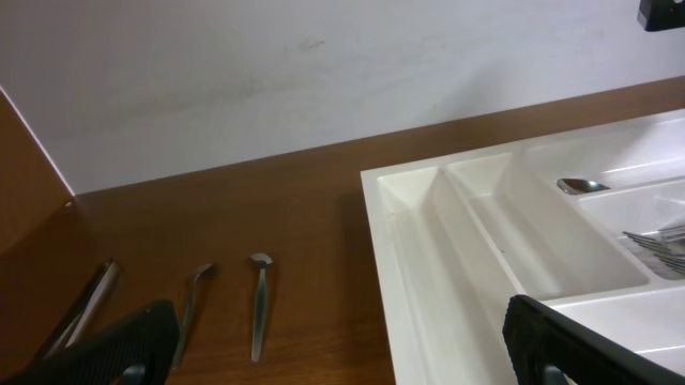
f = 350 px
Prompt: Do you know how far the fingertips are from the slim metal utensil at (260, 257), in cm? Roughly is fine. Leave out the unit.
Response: 32

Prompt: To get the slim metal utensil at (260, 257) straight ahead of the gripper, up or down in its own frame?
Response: down

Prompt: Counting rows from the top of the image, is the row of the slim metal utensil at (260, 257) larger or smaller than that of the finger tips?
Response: smaller

